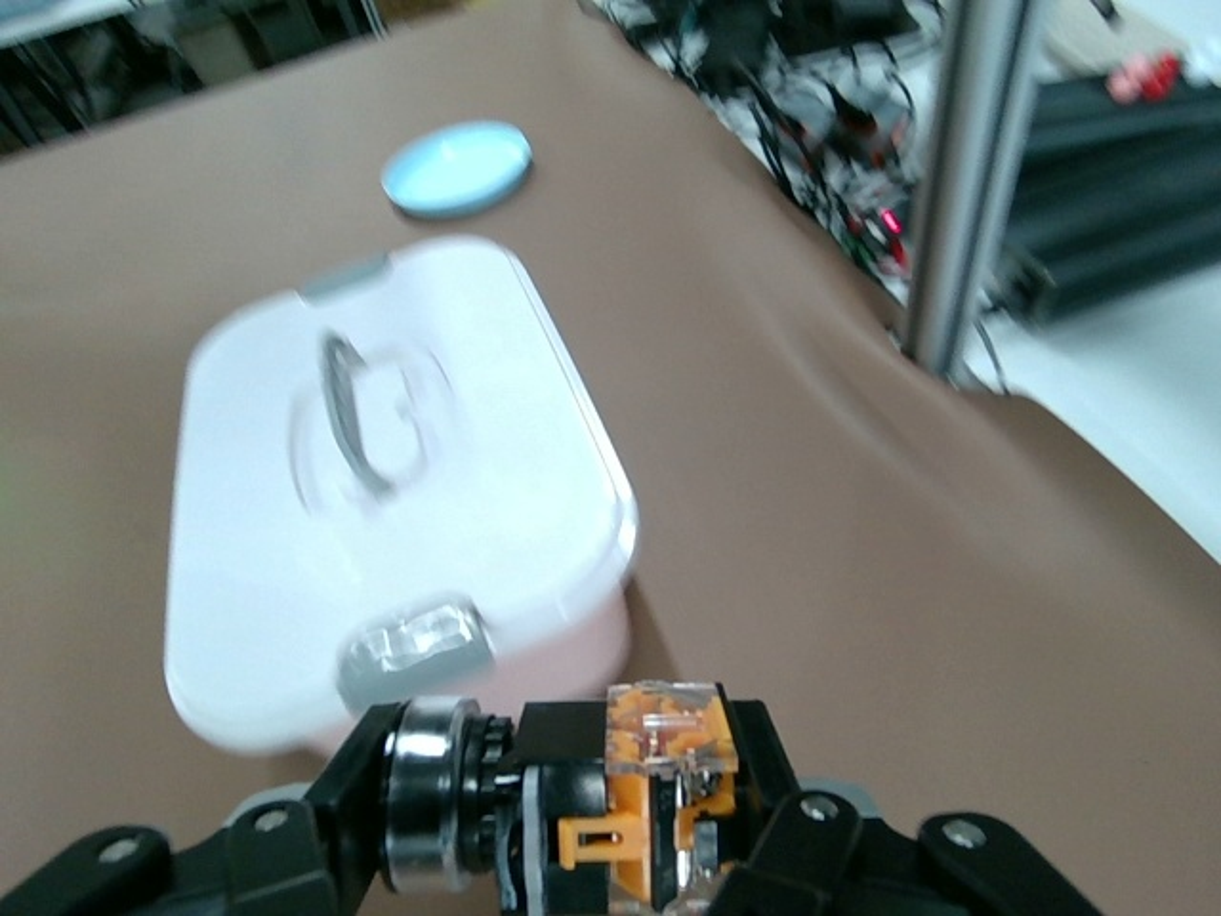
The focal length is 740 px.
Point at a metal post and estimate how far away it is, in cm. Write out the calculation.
Position in the image: (964, 189)
Edge pixels: (924, 177), (1011, 193)
Apparent size = sqrt((1011 - 924)^2 + (193 - 177)^2) = 88 px
Real size: about 5.4 cm
Distance = focal length * real size / apparent size = 740 * 5.4 / 88 = 45.4 cm
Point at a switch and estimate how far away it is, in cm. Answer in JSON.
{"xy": [640, 785], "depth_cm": 12.8}
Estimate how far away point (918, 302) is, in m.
0.52
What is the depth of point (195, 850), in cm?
11.1
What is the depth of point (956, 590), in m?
0.46
